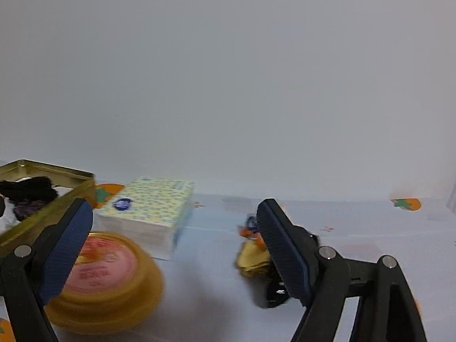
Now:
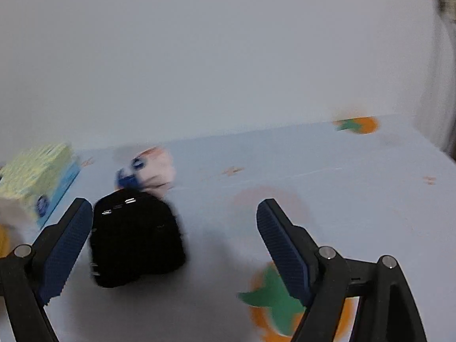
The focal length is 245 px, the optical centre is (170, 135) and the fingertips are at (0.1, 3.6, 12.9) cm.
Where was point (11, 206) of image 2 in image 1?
[154, 233]
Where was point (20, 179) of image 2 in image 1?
[161, 207]
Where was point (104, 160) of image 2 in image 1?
[214, 206]
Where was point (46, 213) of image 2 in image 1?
[176, 245]
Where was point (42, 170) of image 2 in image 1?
[181, 204]
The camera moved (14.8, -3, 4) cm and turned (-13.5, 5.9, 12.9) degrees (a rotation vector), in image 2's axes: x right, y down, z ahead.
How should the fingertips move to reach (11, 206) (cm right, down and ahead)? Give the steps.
In image 1: (154, 233)
Lens distortion: too large to triangulate
Depth ≈ 22.4 cm
Right of the camera ≈ -17.9 cm
Down from the camera ≈ 8.0 cm
Offset = (right, down, depth) - fingertips = (-17.9, 8.0, 22.4) - (0.1, 3.6, 12.9) = (-18.0, 4.4, 9.5) cm
If I closed now, would that point be between the fingertips? no
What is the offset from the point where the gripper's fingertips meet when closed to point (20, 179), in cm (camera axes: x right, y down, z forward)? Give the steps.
In image 1: (161, 207)
Lens distortion: too large to triangulate
Depth ≈ 24.4 cm
Right of the camera ≈ -17.7 cm
Down from the camera ≈ 5.2 cm
Offset = (right, down, depth) - fingertips = (-17.7, 5.2, 24.4) - (0.1, 3.6, 12.9) = (-17.8, 1.6, 11.5) cm
If I closed now, would that point be between the fingertips? no
